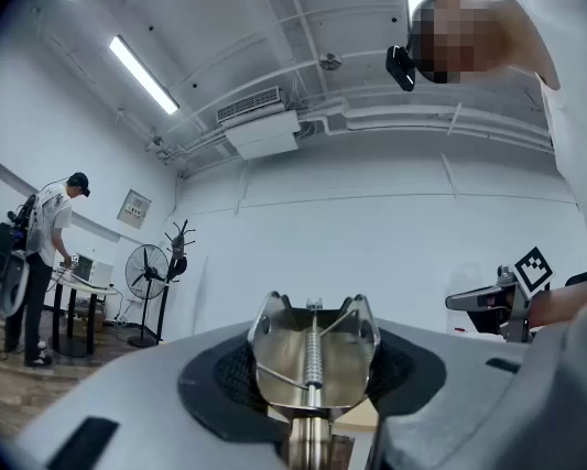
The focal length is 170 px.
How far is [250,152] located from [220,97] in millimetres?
828

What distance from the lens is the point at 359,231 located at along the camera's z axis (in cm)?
152.9

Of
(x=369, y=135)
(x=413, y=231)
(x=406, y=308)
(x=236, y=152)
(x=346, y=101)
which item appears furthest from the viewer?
(x=236, y=152)

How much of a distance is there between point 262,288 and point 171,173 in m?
3.155

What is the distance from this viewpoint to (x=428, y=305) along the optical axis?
1.050 m

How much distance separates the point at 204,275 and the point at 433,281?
2.572m

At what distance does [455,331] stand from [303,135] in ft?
8.990

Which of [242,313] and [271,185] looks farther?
[271,185]

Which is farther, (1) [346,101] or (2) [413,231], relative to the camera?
(1) [346,101]

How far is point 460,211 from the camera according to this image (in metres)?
1.174

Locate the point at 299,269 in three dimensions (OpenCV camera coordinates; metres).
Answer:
(0.052, 0.338, 1.621)

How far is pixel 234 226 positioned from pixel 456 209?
261.0cm

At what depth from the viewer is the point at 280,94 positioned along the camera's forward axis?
1.498 meters

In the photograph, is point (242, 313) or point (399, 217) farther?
point (242, 313)

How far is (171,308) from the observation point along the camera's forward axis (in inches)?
84.00

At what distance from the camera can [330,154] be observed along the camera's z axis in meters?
2.061

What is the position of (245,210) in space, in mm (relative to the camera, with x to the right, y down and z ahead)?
(-660, -329, 2230)

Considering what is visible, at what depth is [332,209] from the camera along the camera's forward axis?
1.735 m

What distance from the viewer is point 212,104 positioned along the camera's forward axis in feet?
5.386

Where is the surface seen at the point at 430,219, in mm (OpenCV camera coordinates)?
(1301, -153, 1288)

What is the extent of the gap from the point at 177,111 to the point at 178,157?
0.948 m

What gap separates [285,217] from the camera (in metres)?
1.923

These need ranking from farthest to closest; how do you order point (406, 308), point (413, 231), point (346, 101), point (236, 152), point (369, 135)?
point (236, 152) → point (369, 135) → point (346, 101) → point (413, 231) → point (406, 308)
